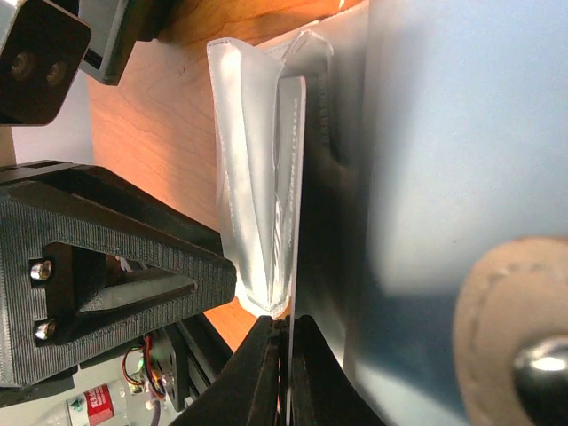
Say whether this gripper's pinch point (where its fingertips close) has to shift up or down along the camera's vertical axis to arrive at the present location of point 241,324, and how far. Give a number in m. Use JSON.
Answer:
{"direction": "down", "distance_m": 0.022}

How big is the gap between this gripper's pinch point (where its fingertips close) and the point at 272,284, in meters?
0.021

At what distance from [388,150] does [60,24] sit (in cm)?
11.6

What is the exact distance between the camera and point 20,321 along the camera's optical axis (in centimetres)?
10.9

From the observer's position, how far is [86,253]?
147 millimetres

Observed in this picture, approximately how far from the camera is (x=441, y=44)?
0.069m

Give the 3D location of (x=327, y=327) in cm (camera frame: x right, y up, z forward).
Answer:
(1.4, -3.7, 11.1)

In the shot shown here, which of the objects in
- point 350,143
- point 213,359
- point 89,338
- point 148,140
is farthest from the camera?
point 148,140

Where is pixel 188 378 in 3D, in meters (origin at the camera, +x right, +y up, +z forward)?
(-0.073, -0.129, 0.265)

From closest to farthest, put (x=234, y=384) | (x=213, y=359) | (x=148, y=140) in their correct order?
(x=234, y=384) → (x=213, y=359) → (x=148, y=140)

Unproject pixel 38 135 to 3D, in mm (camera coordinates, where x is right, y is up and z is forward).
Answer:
(-352, 109, 493)

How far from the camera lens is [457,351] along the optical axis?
77 millimetres

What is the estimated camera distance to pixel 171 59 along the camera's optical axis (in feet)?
0.630

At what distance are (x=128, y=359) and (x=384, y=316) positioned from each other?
0.974 ft

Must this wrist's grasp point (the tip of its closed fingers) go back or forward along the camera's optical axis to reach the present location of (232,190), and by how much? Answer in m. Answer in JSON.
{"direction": "forward", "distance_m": 0.023}

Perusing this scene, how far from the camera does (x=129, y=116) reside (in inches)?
11.40

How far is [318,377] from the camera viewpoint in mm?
61

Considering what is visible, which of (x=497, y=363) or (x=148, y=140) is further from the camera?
(x=148, y=140)

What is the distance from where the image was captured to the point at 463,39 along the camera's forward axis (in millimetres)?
65

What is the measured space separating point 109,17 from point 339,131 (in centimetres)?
12.3

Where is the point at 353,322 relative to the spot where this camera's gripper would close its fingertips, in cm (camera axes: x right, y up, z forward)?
(1.9, -0.1, 0.8)

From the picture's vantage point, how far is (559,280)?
59 mm

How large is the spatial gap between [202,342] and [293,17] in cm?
20.4

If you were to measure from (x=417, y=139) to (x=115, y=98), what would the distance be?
0.318 meters

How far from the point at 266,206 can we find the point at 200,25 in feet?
0.335

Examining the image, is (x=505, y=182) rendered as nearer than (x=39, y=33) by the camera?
Yes

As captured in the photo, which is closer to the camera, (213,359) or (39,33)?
(39,33)
